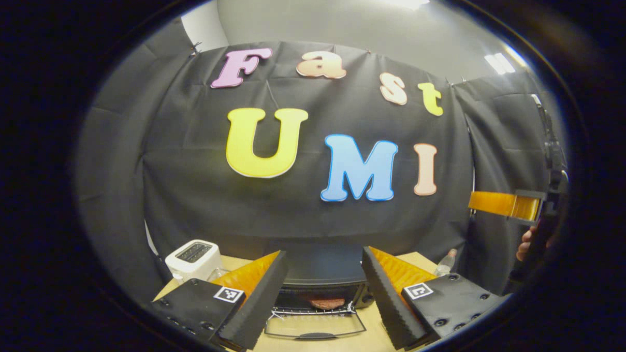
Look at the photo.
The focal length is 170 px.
Input: Range to point (424, 81)? A rough figure will do. Use a full sentence.
Output: From the viewpoint of this photo, point (424, 81) is 73 cm away.
Input: is point (308, 124) further away than 40 cm from cam
True or false?
Output: true
Input: Which is nearest the camera out of point (412, 145) and point (215, 123)? Use a full sentence.
Output: Of the two, point (412, 145) and point (215, 123), the one nearest the camera is point (215, 123).
Input: how far between point (424, 81) and point (308, 124)
A rough figure will do. Use a full sentence.
Output: The direct distance between point (424, 81) and point (308, 124) works out to 88 cm.
Input: Please compute the straight-line distance between point (215, 123) and point (287, 116). A rough figure will do. Use a full sentence.
Output: The distance of point (215, 123) from point (287, 116) is about 34 cm.
